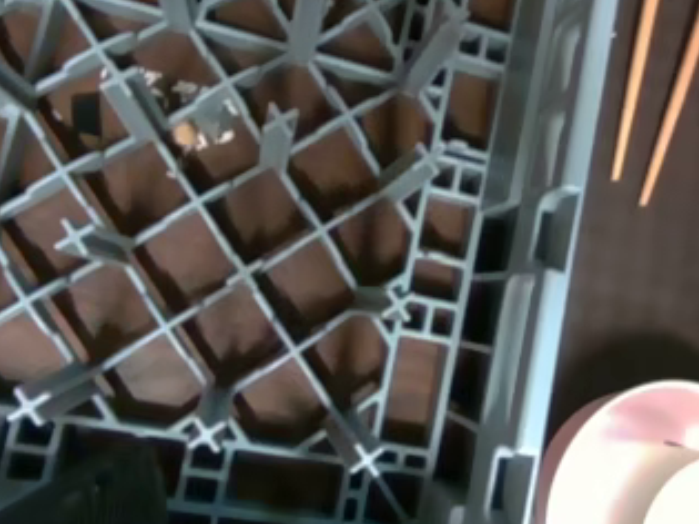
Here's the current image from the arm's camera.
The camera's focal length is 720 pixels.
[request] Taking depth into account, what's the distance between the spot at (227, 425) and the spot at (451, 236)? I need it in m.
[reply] 0.129
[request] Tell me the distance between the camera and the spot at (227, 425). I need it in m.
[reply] 0.317
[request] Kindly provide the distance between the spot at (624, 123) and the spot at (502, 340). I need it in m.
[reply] 0.153
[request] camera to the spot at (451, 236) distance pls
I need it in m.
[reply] 0.340
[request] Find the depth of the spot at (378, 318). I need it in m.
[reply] 0.329
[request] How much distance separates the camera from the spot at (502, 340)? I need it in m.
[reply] 0.280
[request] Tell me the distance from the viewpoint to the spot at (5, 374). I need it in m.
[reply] 0.315
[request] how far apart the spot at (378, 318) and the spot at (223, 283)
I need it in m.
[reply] 0.070
